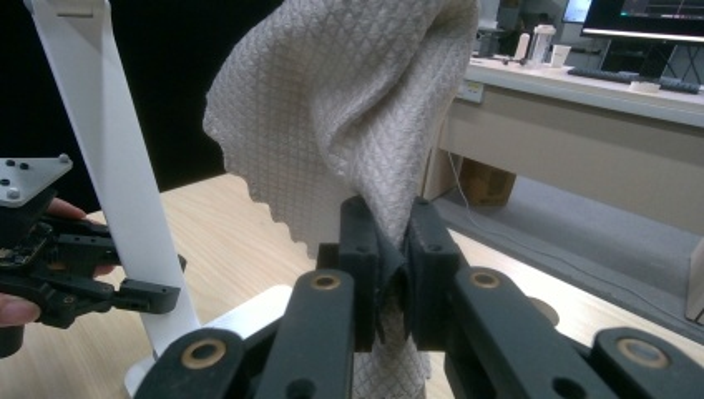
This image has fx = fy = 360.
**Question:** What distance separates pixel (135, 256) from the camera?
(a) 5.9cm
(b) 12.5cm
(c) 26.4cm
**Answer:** (c) 26.4cm

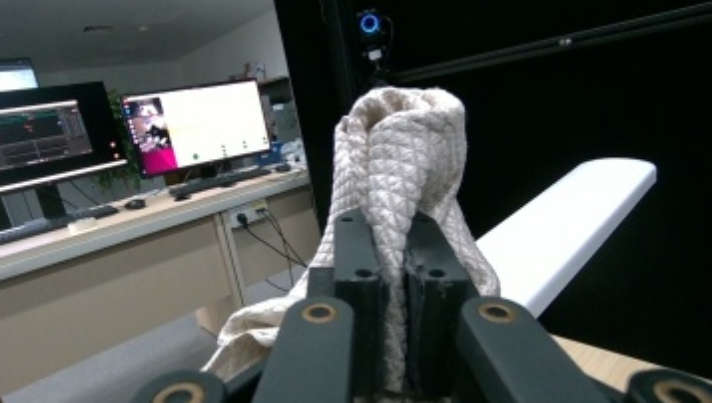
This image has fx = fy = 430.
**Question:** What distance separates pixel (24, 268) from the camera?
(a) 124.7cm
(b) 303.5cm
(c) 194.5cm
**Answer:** (a) 124.7cm

